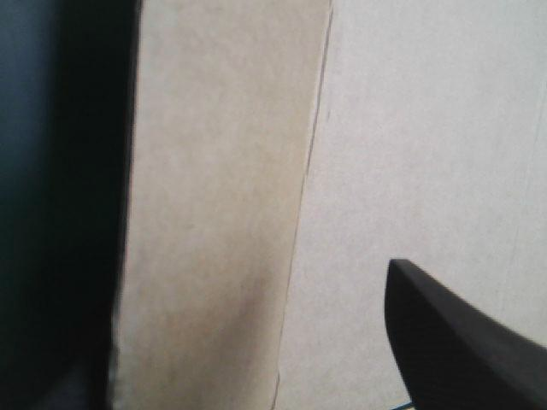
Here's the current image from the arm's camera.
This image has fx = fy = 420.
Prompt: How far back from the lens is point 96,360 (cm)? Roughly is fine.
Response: It's roughly 8 cm from the lens.

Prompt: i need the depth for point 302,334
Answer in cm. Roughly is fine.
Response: The camera is 18 cm from point 302,334.

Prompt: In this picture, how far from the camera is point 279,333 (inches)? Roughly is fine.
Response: That's 7 in.

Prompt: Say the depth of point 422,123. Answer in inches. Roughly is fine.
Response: 8 in.

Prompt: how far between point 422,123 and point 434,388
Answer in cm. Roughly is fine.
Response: Straight line: 14 cm.

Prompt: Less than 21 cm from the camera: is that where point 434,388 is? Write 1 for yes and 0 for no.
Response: 1

